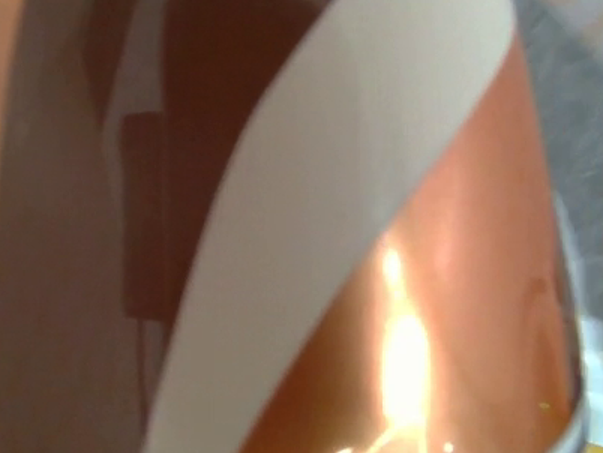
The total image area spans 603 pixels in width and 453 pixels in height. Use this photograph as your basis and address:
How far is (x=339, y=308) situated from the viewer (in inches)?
2.42

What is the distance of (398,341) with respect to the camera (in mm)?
63

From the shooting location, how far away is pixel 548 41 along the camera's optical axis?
22.42 inches

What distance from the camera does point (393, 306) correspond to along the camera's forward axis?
0.207ft

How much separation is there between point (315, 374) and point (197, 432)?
0.013 meters

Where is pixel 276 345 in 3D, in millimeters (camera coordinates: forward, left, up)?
(59, 3, -12)

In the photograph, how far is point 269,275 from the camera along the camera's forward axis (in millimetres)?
60

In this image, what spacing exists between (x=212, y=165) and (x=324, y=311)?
0.019 metres

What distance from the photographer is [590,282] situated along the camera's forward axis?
46.6 centimetres

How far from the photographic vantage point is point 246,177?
0.062m

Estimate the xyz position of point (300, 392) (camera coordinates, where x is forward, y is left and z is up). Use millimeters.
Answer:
(59, 0, -16)

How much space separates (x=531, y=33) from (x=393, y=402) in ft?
1.922

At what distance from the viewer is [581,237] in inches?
18.96

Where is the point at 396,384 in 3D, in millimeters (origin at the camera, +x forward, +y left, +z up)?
(62, -10, -16)

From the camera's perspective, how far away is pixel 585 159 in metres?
0.517
